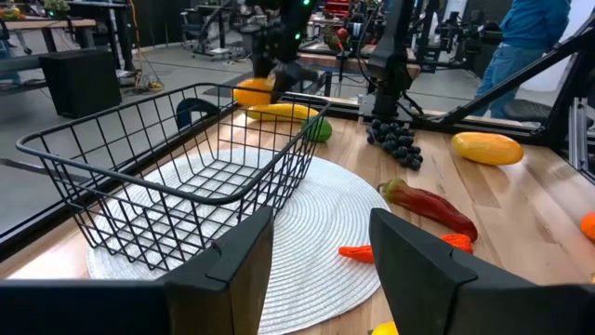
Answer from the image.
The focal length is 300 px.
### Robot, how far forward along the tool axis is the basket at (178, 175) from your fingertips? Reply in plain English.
The approach-axis offset between the TCP and the basket is 13.0 inches.

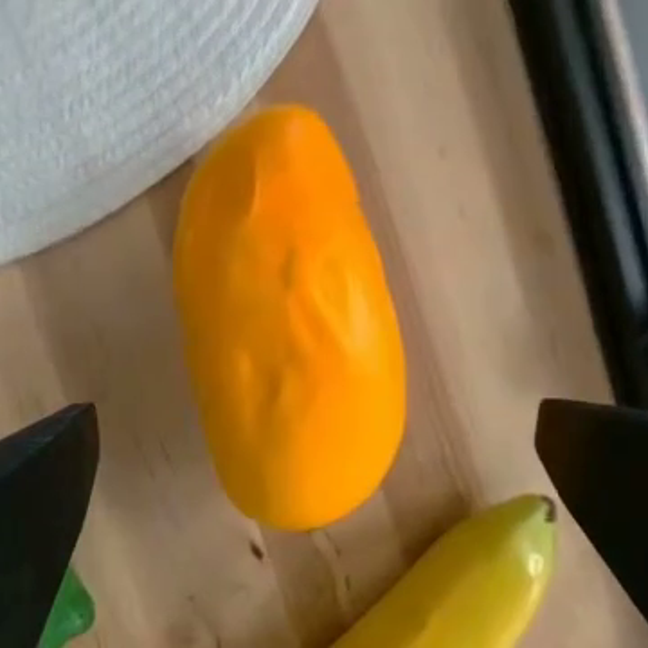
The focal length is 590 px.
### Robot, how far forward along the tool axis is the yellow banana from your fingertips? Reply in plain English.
The approach-axis offset between the TCP and the yellow banana is 1.8 inches.

